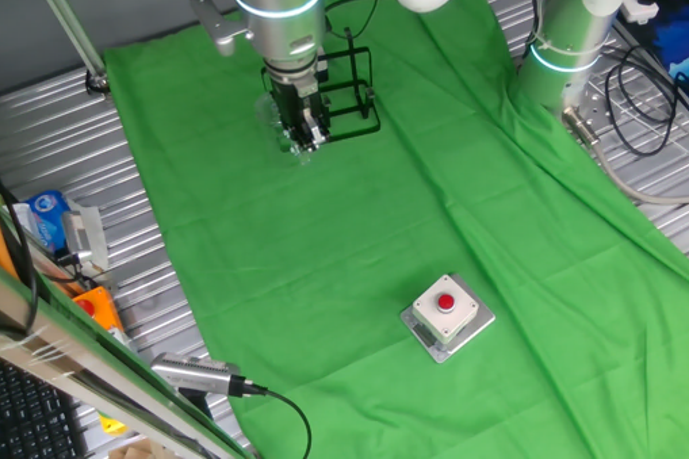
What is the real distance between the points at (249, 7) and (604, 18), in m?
0.574
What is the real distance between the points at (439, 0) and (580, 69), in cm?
49.6
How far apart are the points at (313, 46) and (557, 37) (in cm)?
46.2
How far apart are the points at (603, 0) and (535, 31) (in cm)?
15.2
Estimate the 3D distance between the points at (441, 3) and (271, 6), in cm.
18.3
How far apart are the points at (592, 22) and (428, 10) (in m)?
0.420
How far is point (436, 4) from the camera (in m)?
0.663
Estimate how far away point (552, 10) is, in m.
0.997
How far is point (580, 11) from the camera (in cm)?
96.1
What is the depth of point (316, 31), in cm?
73.1
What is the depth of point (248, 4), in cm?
67.8
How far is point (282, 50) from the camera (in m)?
0.728
